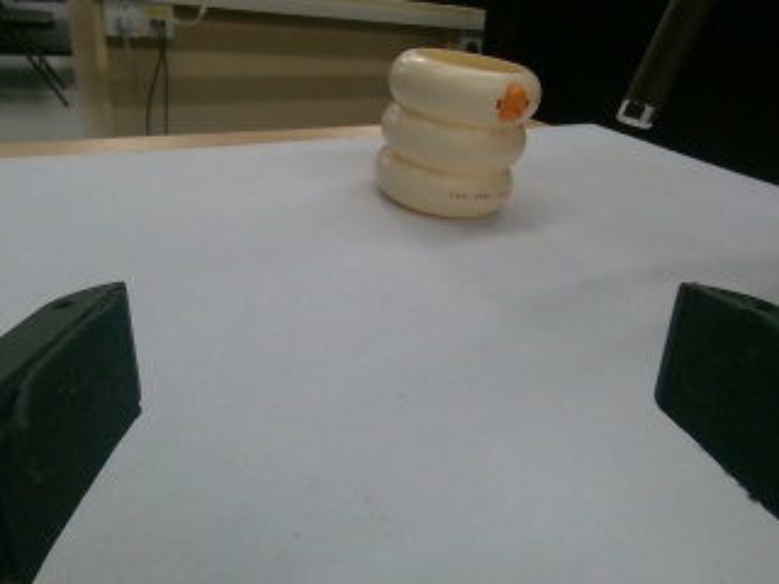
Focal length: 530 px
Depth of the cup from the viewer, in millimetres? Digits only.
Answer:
343
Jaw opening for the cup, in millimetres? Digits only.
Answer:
100
